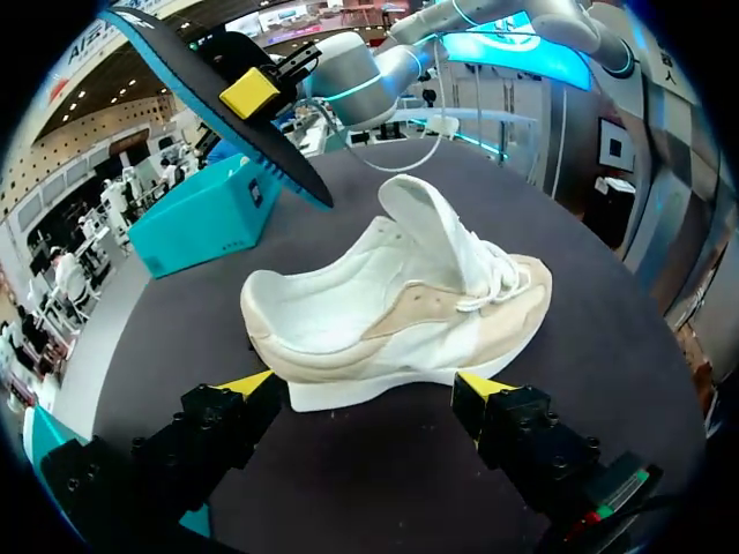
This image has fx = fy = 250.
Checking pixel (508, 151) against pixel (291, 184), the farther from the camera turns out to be pixel (508, 151).
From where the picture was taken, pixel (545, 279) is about 19 cm away.
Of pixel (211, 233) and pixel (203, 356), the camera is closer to pixel (203, 356).
